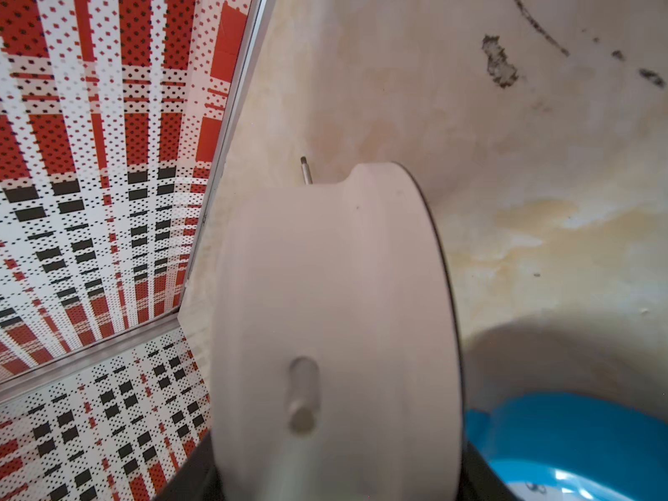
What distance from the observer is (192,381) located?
68.9cm

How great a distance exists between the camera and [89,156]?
283mm

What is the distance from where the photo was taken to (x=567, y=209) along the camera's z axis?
114mm

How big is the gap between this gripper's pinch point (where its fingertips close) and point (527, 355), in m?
0.103

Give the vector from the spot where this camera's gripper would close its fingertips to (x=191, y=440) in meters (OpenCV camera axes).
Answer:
(-0.325, 0.355, 0.541)

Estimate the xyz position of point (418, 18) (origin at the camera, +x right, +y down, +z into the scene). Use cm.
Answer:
(4.0, -10.4, 13.4)

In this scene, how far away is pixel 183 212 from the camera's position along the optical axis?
0.444 meters

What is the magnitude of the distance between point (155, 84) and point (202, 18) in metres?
0.074

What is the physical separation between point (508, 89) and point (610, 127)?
0.037 metres

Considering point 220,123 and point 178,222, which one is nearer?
point 220,123

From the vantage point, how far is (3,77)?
197 millimetres

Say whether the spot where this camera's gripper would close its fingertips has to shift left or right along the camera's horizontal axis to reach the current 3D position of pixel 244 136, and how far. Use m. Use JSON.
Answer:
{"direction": "left", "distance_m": 0.083}

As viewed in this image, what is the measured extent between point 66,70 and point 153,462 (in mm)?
685

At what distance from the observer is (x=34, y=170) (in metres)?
0.261

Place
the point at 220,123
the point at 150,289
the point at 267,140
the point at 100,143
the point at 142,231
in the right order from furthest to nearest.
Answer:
the point at 150,289
the point at 142,231
the point at 220,123
the point at 100,143
the point at 267,140

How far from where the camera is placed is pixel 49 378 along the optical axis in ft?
1.804

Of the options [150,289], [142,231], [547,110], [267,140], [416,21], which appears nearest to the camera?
[547,110]

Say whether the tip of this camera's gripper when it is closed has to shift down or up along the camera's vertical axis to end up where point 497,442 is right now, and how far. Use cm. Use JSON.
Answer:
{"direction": "down", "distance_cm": 3.0}

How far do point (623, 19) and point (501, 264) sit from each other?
0.291 ft

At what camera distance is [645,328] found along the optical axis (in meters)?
0.107

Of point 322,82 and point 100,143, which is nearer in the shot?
point 322,82

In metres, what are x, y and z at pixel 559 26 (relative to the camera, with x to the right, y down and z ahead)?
(0.082, -0.076, 0.103)

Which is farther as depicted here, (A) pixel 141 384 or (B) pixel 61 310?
(A) pixel 141 384

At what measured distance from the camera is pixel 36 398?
0.542 m

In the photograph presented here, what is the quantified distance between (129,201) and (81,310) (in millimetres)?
272

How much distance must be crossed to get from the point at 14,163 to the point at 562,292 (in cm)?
41.8

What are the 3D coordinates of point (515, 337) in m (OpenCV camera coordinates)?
(0.088, 0.039, 0.140)
